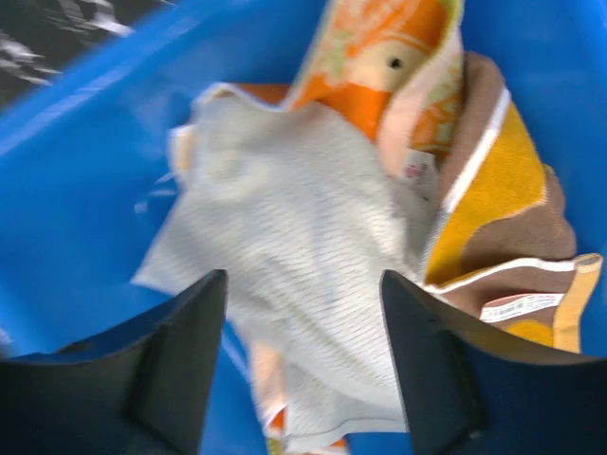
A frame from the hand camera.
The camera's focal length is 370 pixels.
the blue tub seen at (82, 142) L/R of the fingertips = left
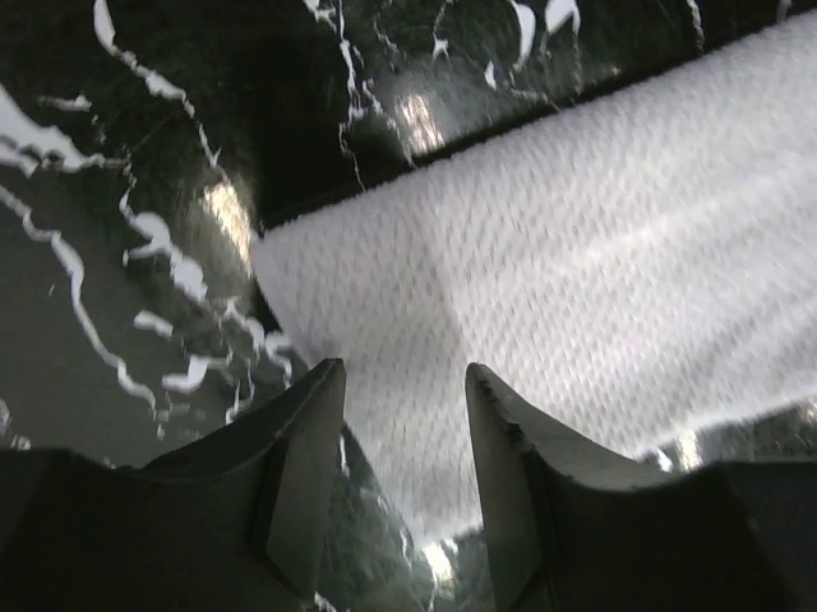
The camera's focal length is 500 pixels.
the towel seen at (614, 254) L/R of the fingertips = right
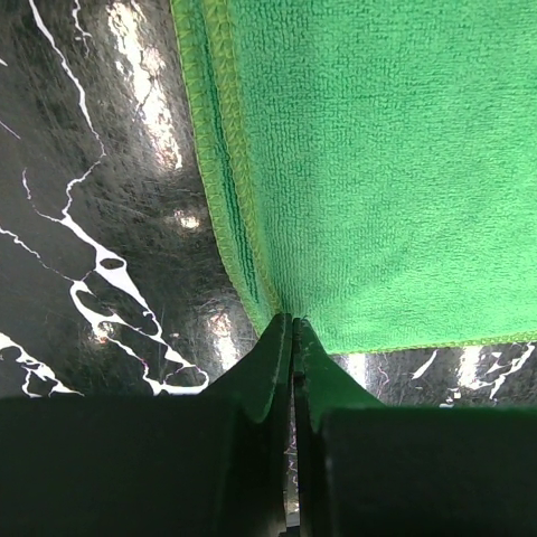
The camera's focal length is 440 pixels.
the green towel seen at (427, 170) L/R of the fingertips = right
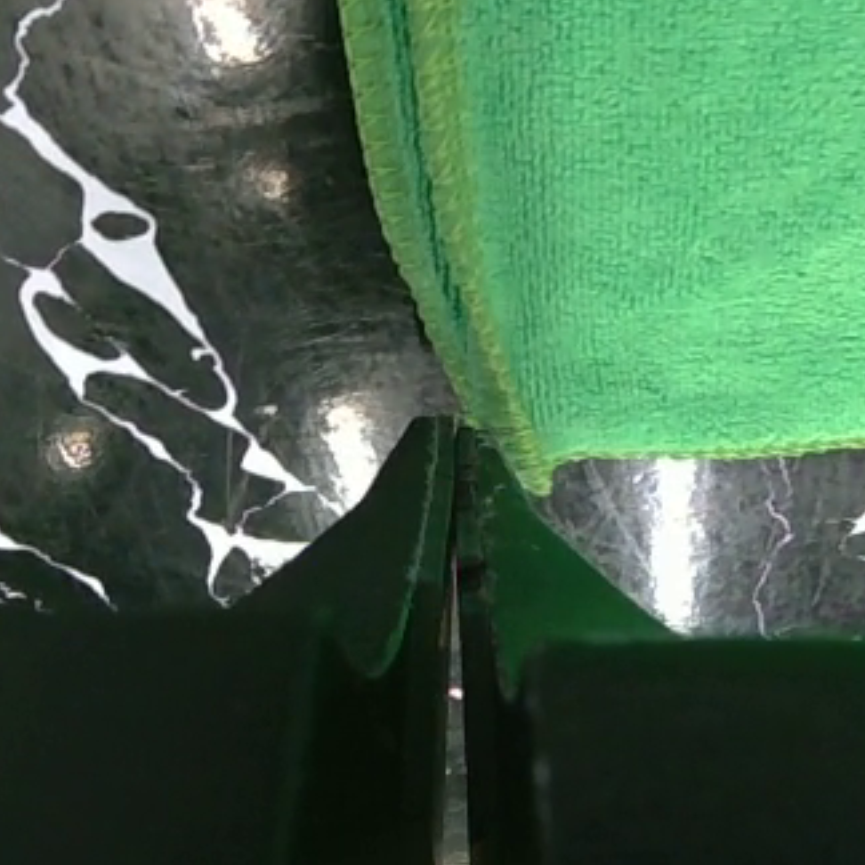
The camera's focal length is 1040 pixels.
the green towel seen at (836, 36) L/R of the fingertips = right
